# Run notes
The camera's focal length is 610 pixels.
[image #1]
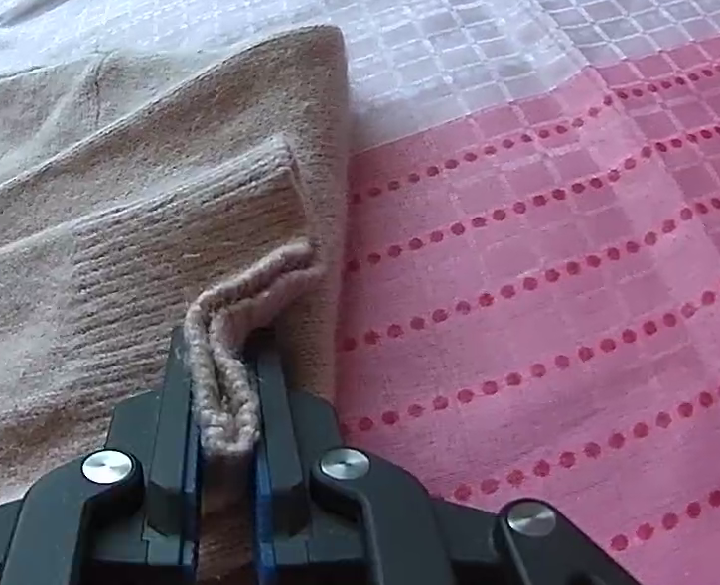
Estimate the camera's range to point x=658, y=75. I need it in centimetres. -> 15.6 centimetres
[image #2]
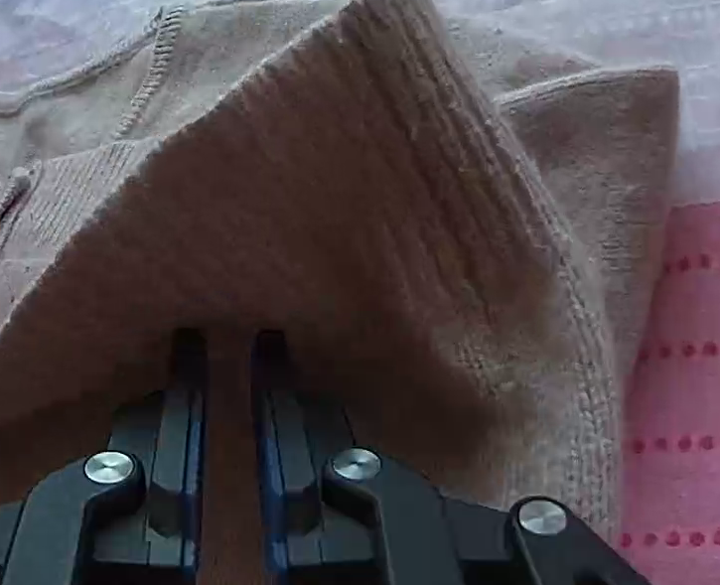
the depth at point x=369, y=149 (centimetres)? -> 10.2 centimetres
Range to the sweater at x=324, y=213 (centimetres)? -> 10.8 centimetres
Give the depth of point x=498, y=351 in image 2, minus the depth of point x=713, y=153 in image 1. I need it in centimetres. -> -2.0 centimetres
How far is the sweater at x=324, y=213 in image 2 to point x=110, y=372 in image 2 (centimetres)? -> 5.6 centimetres
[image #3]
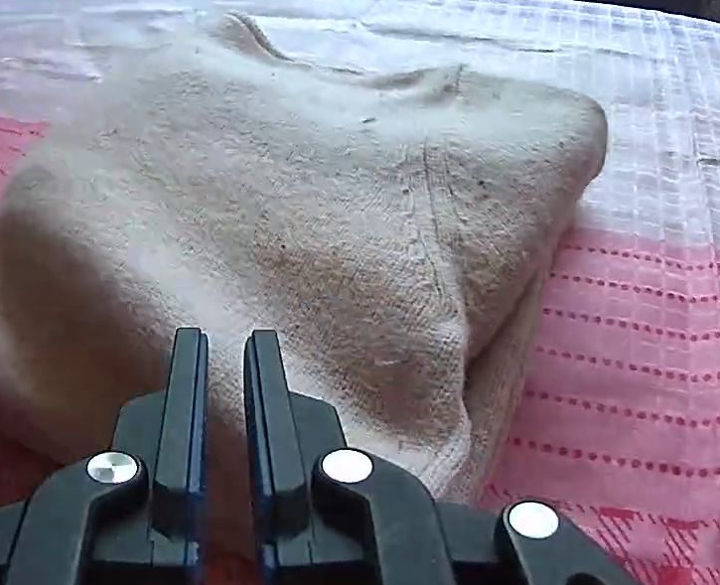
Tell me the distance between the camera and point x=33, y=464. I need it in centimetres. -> 19.1 centimetres
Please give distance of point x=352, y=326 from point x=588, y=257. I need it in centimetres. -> 14.2 centimetres
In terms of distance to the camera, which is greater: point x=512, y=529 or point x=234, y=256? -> Point x=234, y=256
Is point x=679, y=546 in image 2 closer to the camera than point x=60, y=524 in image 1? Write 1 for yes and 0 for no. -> 0
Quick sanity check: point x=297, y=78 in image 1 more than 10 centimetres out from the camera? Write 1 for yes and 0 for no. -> 1
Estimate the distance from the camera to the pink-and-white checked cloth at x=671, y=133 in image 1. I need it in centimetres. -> 14.6 centimetres
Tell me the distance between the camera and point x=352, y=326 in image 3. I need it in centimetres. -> 16.1 centimetres
